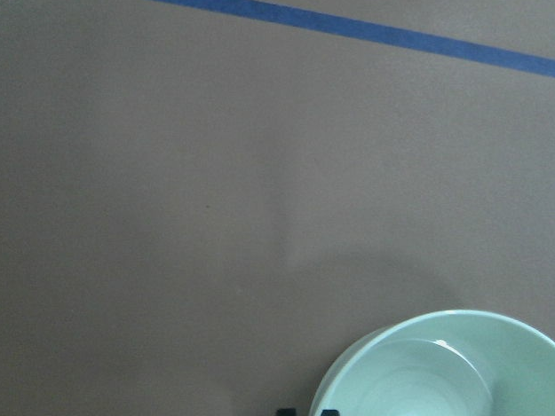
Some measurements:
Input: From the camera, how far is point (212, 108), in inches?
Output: 7.8 inches
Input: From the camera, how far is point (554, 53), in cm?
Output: 22.3 centimeters
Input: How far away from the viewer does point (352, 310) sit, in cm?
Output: 19.4 centimeters
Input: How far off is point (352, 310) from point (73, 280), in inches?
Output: 5.0 inches
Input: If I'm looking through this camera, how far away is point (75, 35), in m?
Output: 0.196 meters
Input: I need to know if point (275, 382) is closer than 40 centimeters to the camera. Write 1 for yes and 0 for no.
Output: 1
